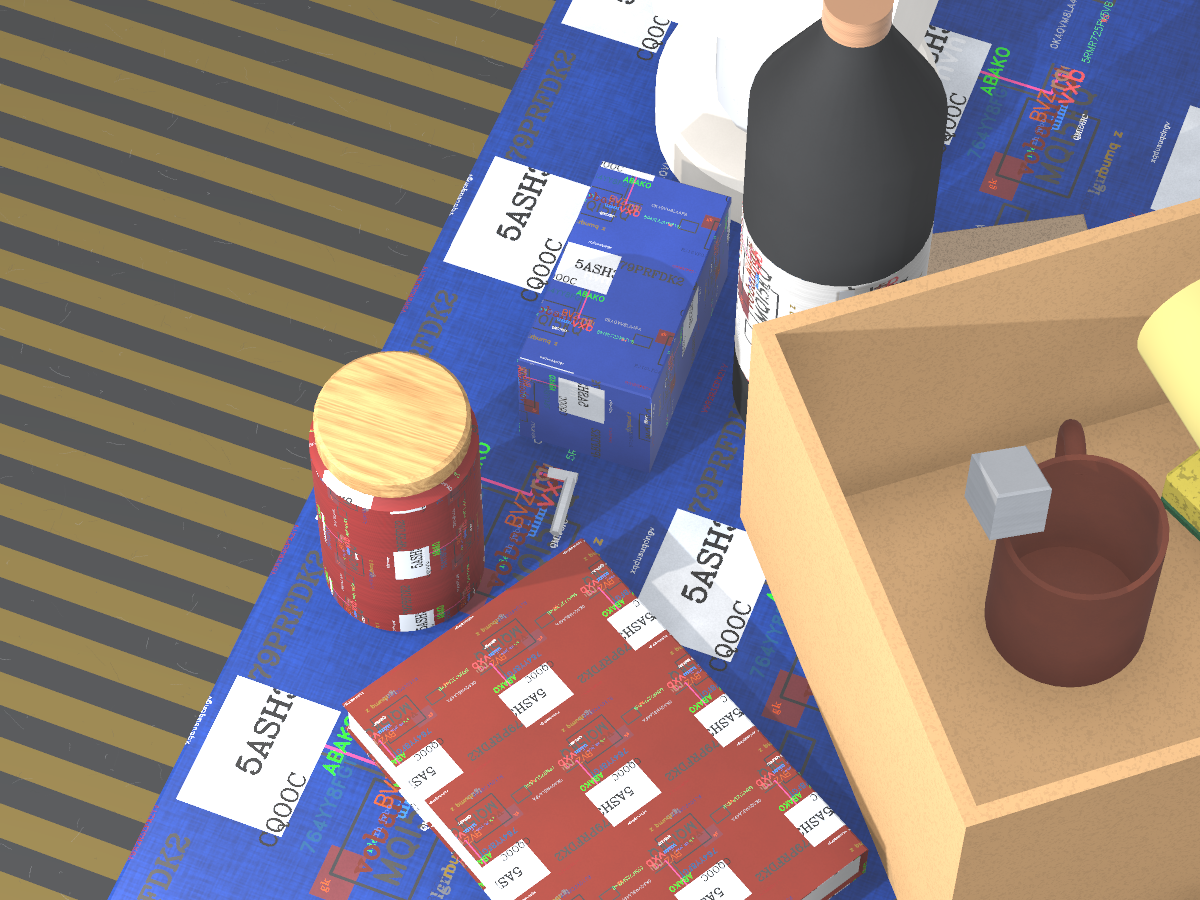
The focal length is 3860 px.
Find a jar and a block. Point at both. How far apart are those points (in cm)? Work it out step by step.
Jar: at (398, 491), depth ≈ 171.7 cm
Block: at (1007, 492), depth ≈ 172.4 cm
Difference in the image plane ≈ 27.2 cm
Depth difference = 172.4 - 171.7 = 0.7 cm
Distance = √(difference in the image plane² + depth difference²) = √(27.2² + 0.7²) = 27.2 cm
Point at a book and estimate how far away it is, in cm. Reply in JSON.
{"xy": [594, 756], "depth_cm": 176.7}
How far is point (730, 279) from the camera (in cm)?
193.3
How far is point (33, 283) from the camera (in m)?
2.707
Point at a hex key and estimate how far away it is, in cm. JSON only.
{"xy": [564, 497], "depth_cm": 186.1}
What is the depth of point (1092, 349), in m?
1.822
